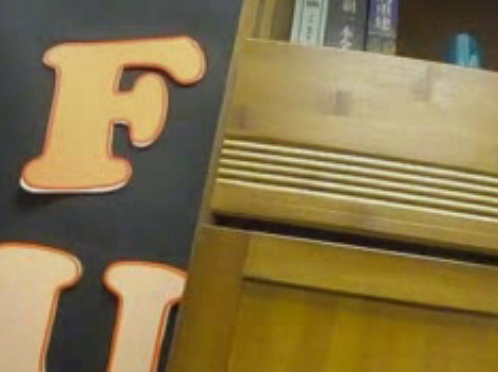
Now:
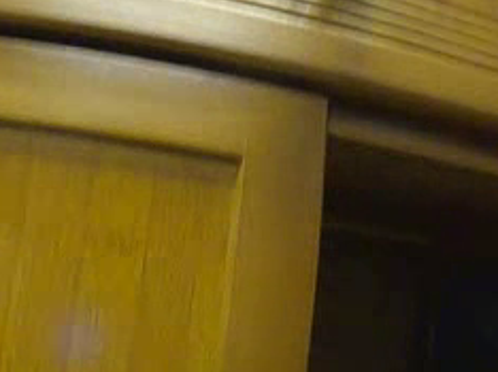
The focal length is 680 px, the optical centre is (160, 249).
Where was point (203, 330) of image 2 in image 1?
out of view
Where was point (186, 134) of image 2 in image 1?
out of view
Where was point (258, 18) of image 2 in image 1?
out of view
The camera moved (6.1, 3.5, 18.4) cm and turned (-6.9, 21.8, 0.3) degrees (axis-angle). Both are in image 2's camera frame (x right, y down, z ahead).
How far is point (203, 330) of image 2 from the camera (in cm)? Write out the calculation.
In image 1: out of view, so can't triangulate
Depth ≈ 21.6 cm
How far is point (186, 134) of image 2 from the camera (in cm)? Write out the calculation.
In image 1: out of view, so can't triangulate
Depth ≈ 21.2 cm
